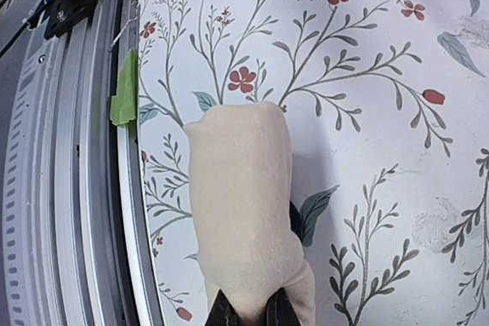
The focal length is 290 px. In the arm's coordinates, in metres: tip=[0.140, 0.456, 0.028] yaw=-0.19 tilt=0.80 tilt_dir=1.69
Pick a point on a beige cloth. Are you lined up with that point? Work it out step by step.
Beige cloth: at (250, 250)
Spot straight below the gripper: (252, 298)
Error right in the picture ≈ 0.005 m
Error up in the picture ≈ 0.018 m
Picture right, in the arm's axes = (cos(yaw), sin(yaw)) = (cos(-0.19), sin(-0.19)) = (0.982, -0.189)
Picture up, in the arm's axes = (-sin(yaw), cos(yaw)) = (0.189, 0.982)
Move = error right × picture right + error up × picture up = 0.005 × (0.982, -0.189) + 0.018 × (0.189, 0.982) = (0.008, 0.017) m
Goal = tip + move = (0.140, 0.456) + (0.008, 0.017) = (0.148, 0.473) m
Distance to move = √(0.008² + 0.017²) = 0.019 m
Lined up (within 0.02 m)? 0.019 < 0.02, so yes
